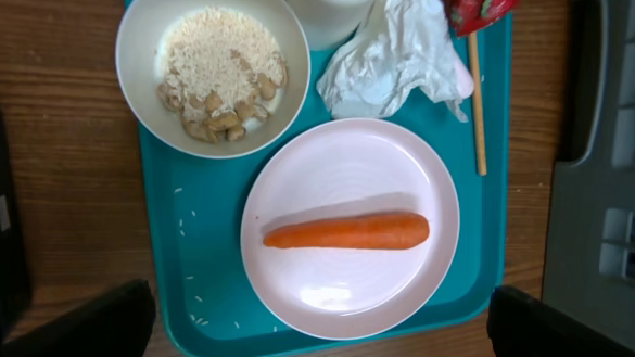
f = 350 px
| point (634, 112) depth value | 28.2 cm. |
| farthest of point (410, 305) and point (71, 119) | Point (410, 305). |
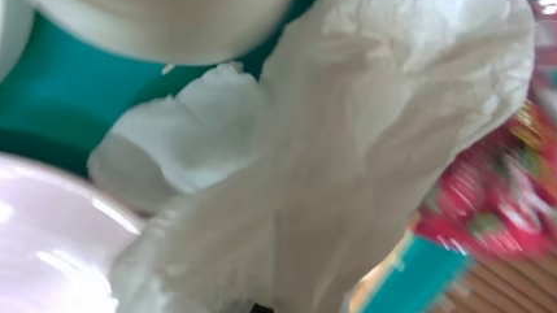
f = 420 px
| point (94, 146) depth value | 16.6 cm. |
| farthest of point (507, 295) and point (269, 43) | Point (507, 295). |
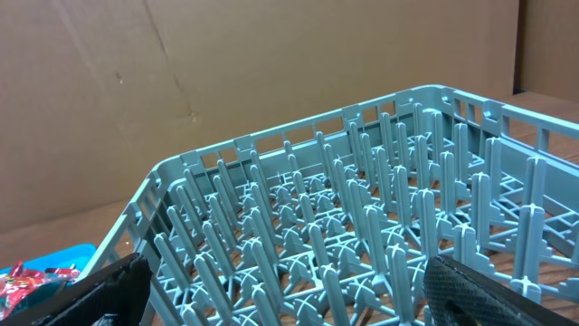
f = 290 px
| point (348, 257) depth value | 30.7 cm. |
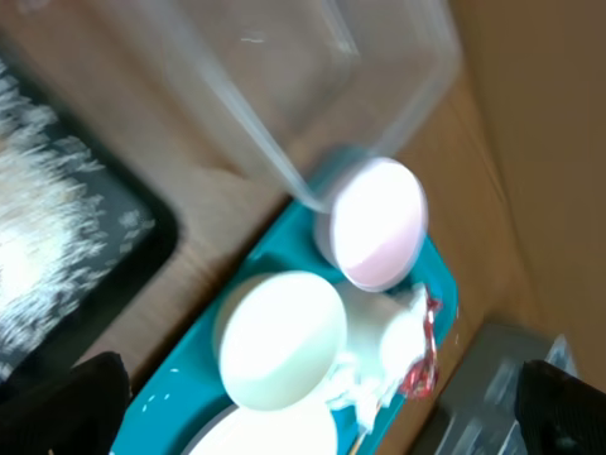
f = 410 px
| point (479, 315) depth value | 60.8 cm. |
